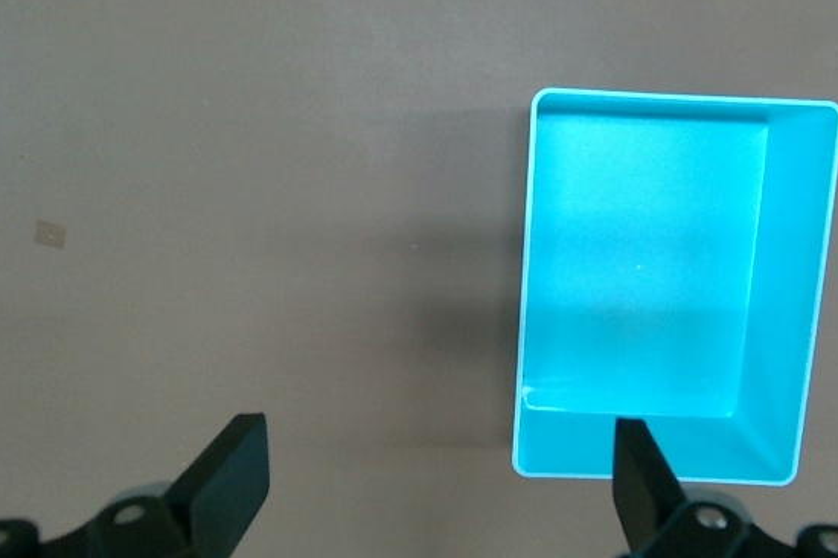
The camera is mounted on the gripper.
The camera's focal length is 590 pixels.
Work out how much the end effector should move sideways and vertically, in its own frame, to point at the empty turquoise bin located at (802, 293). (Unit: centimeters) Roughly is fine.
right 28 cm, down 4 cm
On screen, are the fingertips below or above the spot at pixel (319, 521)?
above
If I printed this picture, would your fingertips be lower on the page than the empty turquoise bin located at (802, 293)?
yes
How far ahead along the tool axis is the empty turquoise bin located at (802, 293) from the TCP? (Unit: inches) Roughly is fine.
~13 in
